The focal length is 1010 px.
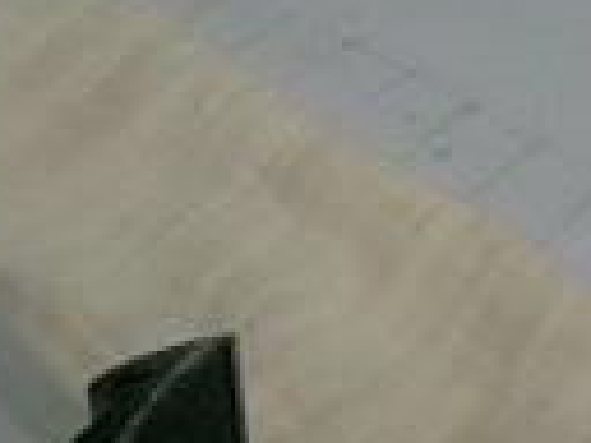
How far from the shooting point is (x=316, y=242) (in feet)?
0.565

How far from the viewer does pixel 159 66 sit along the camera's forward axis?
204 millimetres

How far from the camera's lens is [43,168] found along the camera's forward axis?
199 millimetres

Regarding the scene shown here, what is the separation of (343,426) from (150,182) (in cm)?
6.5

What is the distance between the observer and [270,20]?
260 millimetres

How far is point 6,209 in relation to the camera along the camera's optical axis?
193mm

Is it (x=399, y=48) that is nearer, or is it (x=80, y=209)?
(x=80, y=209)

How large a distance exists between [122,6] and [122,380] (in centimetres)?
13.8

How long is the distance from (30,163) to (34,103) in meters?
0.015

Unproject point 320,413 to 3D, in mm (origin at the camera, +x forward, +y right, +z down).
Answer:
(147, 4, 28)

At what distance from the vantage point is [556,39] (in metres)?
0.238

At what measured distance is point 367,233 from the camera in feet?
0.553

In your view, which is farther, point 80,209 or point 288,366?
point 80,209

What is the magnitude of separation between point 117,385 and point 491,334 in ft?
0.222

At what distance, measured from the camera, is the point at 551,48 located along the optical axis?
0.771 feet

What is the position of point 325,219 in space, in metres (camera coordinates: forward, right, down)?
(0.173, 0.006, 0.000)

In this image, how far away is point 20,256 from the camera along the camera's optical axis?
0.184 m

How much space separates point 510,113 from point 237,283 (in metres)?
0.081

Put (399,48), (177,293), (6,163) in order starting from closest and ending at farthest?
(177,293) → (6,163) → (399,48)

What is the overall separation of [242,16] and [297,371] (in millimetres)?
134

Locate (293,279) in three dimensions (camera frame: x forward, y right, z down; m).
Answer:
(0.171, 0.000, 0.010)

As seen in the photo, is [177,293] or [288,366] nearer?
[288,366]

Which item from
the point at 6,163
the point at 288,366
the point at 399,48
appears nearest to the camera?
the point at 288,366
